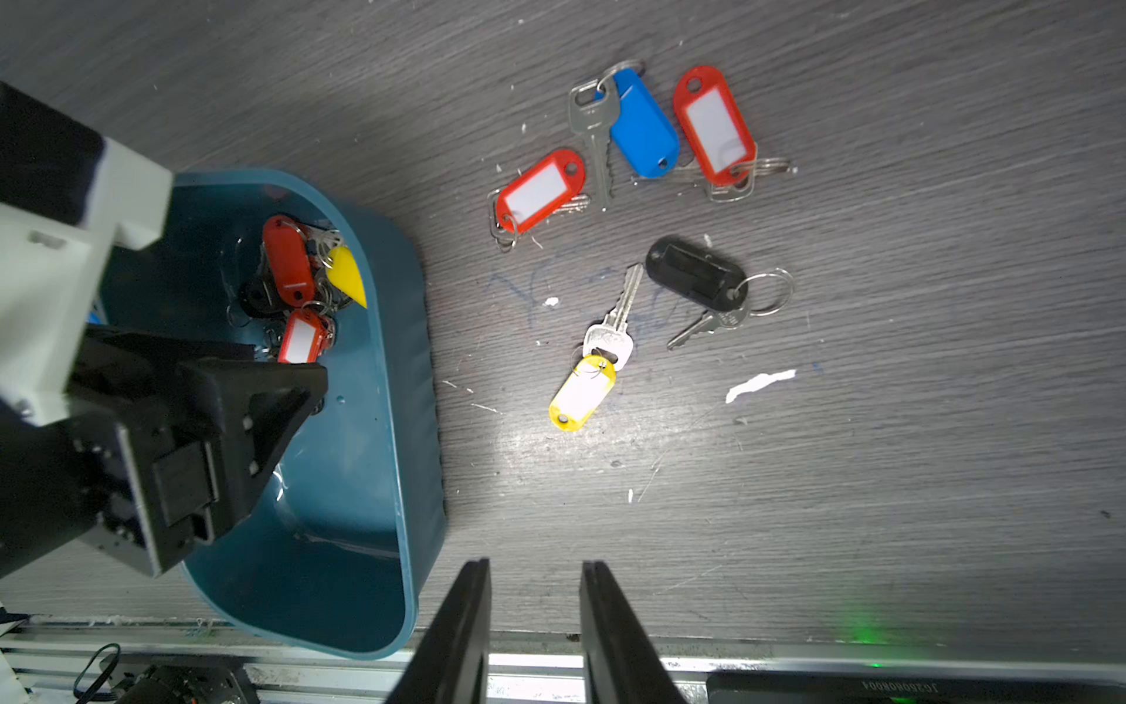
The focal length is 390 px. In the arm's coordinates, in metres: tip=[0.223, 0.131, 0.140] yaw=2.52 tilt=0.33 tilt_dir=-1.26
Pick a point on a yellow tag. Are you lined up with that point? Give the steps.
Yellow tag: at (588, 385)
Where the gripper would land: (613, 390)
Gap right in the image ~ -0.014 m
Gap up in the image ~ 0.002 m
Image right, in the arm's axes = (cos(yaw), sin(yaw)) = (cos(2.52), sin(2.52)) = (-0.813, 0.582)
Image up, in the arm's axes = (-sin(yaw), cos(yaw)) = (-0.582, -0.813)
Move = gap right * image right + gap up * image up = -0.014 * (-0.813, 0.582) + 0.002 * (-0.582, -0.813) = (0.010, -0.010) m
Goal = tip + move = (0.223, 0.131) + (0.010, -0.010) = (0.233, 0.121) m
Length of the move = sqrt(0.010**2 + (-0.010)**2) = 0.014 m
Lined up (within 0.02 m)? 0.014 < 0.02, so yes
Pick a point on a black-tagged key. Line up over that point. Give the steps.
Black-tagged key: at (698, 274)
Where the gripper would land: (613, 390)
Gap right in the image ~ 0.038 m
Gap up in the image ~ 0.059 m
Image right, in the arm's axes = (cos(yaw), sin(yaw)) = (cos(2.52), sin(2.52)) = (-0.813, 0.582)
Image up, in the arm's axes = (-sin(yaw), cos(yaw)) = (-0.582, -0.813)
Move = gap right * image right + gap up * image up = 0.038 * (-0.813, 0.582) + 0.059 * (-0.582, -0.813) = (-0.065, -0.026) m
Goal = tip + move = (0.223, 0.131) + (-0.065, -0.026) = (0.158, 0.105) m
Length of the move = sqrt((-0.065)**2 + (-0.026)**2) = 0.070 m
Lined up to begin with (within 0.02 m)? 0.070 >= 0.02, so no
